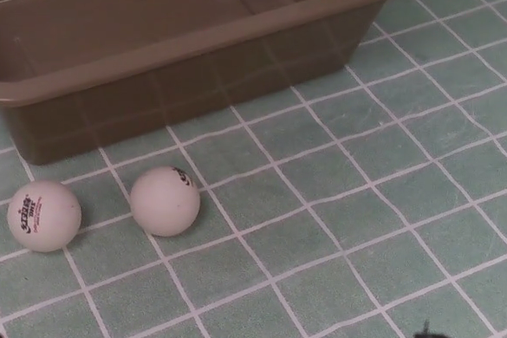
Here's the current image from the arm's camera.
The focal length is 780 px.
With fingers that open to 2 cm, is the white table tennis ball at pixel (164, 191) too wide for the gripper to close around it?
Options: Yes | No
Yes
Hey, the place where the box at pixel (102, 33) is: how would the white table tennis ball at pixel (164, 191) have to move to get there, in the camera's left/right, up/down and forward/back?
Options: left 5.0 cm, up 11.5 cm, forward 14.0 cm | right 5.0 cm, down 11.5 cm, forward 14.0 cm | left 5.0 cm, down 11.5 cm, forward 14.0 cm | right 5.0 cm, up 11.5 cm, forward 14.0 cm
left 5.0 cm, up 11.5 cm, forward 14.0 cm
